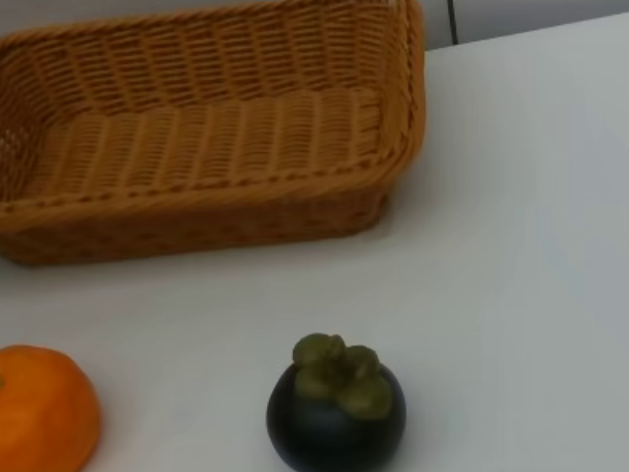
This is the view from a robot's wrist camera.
Say the depth of the mangosteen at column 335, row 412. Give it in inches. -> 16.0 in.
What's the depth of the spot at pixel column 487, row 61 in this frame? Give it in inches. -> 26.3 in.
How far would I have to move to get from the spot at pixel column 320, row 95 to the spot at pixel column 197, row 82 in a straight line? Give it in inches. -> 3.4 in.
How far away does the spot at pixel column 320, row 95 sit from the point where this was shot? Give it in inches. -> 26.8 in.
